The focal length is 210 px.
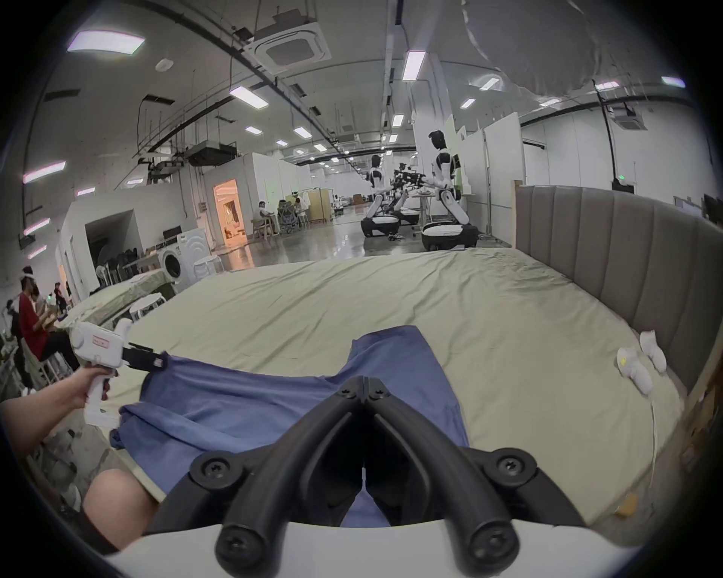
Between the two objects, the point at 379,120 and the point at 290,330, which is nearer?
the point at 290,330

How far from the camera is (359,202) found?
7416 mm

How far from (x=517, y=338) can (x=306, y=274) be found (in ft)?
2.704

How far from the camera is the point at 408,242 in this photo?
3.317 metres

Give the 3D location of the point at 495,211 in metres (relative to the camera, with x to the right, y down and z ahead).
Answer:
(2.051, -1.182, 2.716)

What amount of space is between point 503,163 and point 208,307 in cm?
339.9

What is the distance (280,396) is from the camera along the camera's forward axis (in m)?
0.318

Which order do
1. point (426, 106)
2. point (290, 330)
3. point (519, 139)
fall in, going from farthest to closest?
point (426, 106), point (519, 139), point (290, 330)

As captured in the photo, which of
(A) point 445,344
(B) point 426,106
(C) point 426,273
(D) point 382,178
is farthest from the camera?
(B) point 426,106

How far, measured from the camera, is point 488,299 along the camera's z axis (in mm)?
544

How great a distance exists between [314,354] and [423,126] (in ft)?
22.155

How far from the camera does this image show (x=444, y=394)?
0.974 ft

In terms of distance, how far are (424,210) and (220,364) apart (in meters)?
4.626

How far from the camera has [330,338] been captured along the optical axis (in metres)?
0.477

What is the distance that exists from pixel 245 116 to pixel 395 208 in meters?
6.535

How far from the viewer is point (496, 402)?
262 mm

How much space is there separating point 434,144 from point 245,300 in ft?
8.728

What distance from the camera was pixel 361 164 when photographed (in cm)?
715.4

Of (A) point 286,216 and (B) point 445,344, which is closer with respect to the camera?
(B) point 445,344

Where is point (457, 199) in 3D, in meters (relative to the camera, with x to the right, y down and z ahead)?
(1.215, -1.133, 2.372)

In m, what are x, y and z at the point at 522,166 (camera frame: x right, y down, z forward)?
(1.872, -1.433, 1.753)

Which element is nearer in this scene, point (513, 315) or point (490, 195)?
point (513, 315)

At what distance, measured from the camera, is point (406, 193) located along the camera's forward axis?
4679 millimetres
